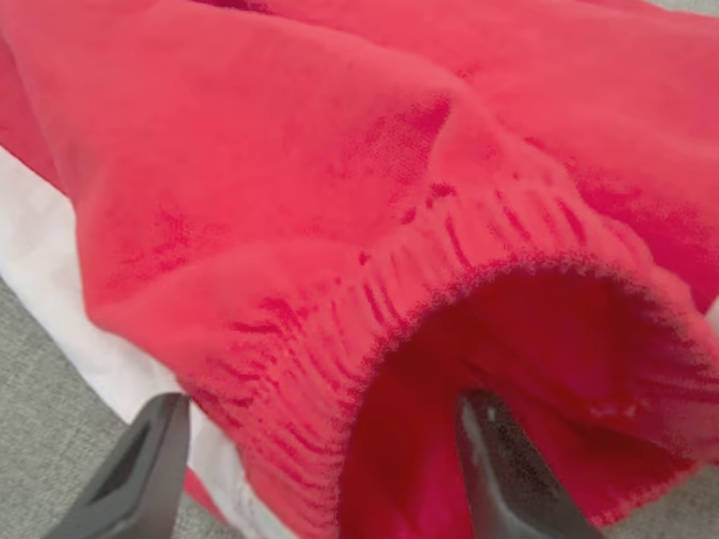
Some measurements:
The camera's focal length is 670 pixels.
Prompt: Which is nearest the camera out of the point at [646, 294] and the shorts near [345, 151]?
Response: point at [646, 294]

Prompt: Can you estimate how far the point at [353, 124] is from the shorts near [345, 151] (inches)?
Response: 0.2

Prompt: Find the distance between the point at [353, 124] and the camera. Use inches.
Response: 5.0

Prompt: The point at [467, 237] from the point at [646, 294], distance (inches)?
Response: 0.9

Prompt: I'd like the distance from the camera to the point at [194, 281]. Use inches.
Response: 4.4

